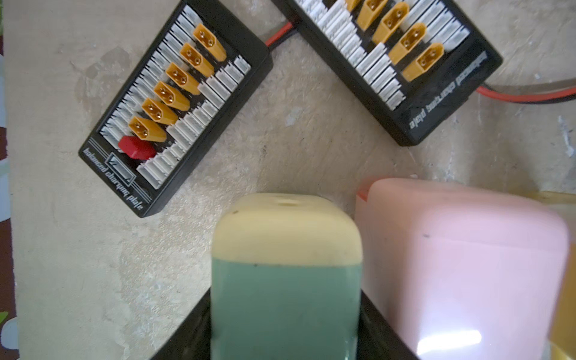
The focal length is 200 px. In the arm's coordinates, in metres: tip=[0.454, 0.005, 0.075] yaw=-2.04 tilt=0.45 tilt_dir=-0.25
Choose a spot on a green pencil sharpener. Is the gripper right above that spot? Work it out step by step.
Green pencil sharpener: at (284, 280)
Where the gripper would land: (286, 290)
Error right in the image ≈ 0.003 m
Error up in the image ≈ 0.021 m
Image right, in the arm's axes = (cos(yaw), sin(yaw)) = (cos(-2.04), sin(-2.04)) = (-0.452, -0.892)
Image up, in the arm's axes = (-sin(yaw), cos(yaw)) = (0.892, -0.452)
Move = error right × image right + error up × image up = 0.003 × (-0.452, -0.892) + 0.021 × (0.892, -0.452) = (0.017, -0.012) m
New position = tip + move = (0.454, 0.005) + (0.017, -0.012) = (0.471, -0.007) m
Distance to move = √(0.017² + (-0.012)²) = 0.021 m
Lined up (within 0.02 m)? 0.021 ≥ 0.02, so no
